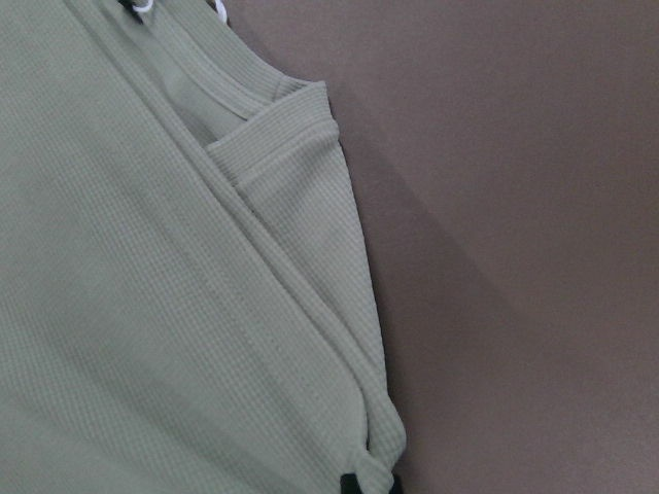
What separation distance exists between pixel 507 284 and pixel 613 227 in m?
0.050

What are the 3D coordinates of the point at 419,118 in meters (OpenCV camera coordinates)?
(0.038, -0.054, 0.203)

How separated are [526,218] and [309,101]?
0.340 ft

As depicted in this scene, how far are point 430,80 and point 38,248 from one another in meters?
0.187

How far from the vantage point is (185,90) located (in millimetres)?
205

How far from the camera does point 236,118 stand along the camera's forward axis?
0.661ft

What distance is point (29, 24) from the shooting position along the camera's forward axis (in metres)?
0.214

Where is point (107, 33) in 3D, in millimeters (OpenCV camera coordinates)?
(-99, -94, 210)

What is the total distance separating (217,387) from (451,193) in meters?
0.122

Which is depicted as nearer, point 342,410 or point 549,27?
point 342,410

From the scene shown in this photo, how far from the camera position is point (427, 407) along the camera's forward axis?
0.644ft

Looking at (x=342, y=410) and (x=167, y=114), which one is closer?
(x=342, y=410)

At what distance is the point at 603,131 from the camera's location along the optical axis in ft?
0.652

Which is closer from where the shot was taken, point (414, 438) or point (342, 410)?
point (342, 410)

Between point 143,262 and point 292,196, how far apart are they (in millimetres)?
67

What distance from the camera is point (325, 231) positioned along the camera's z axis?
196 millimetres

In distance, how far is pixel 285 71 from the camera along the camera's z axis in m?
0.205

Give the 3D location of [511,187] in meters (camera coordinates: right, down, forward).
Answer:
(0.076, -0.024, 0.200)

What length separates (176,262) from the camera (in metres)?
0.191

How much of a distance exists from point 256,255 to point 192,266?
26mm

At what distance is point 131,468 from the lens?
0.187 meters
